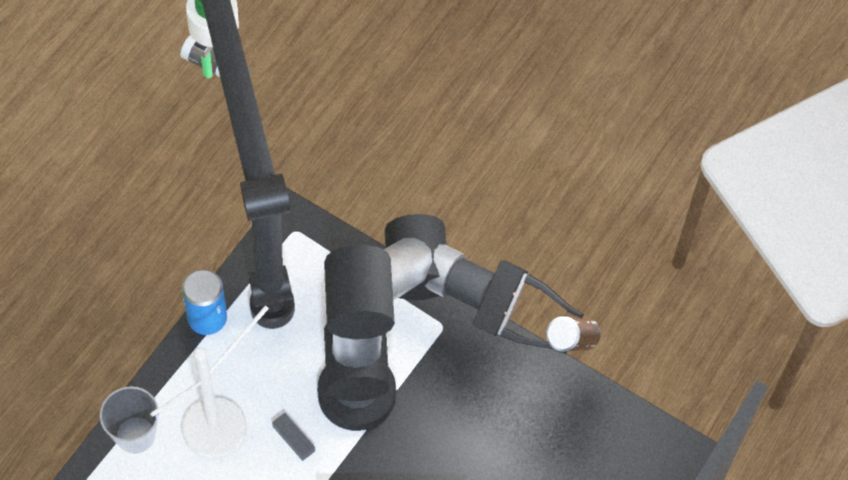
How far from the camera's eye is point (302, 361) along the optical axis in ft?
10.535

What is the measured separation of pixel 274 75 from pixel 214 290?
4.620 ft

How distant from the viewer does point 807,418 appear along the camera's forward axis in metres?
4.107

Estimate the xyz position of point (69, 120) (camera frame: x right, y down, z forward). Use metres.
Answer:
(-0.805, -0.271, 4.393)

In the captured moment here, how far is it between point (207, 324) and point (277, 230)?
14.11 inches

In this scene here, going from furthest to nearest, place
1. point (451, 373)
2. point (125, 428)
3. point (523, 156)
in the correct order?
point (523, 156)
point (451, 373)
point (125, 428)

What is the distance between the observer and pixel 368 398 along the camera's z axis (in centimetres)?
306.2

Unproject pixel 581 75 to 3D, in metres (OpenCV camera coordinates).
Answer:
(0.365, -0.381, 4.484)

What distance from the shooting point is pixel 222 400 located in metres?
3.161

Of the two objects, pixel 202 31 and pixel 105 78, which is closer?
pixel 202 31

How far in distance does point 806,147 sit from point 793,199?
12.5 cm

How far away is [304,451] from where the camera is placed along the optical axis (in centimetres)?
311.7

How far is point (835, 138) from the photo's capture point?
3.889 meters

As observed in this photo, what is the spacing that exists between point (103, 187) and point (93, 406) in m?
0.526

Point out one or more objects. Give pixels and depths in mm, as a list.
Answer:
- can (204, 302): 3121 mm
- cup (130, 419): 3013 mm

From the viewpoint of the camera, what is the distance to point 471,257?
426.1cm

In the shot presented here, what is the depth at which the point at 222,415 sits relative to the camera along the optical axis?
10.330 feet

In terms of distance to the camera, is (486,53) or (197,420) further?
(486,53)
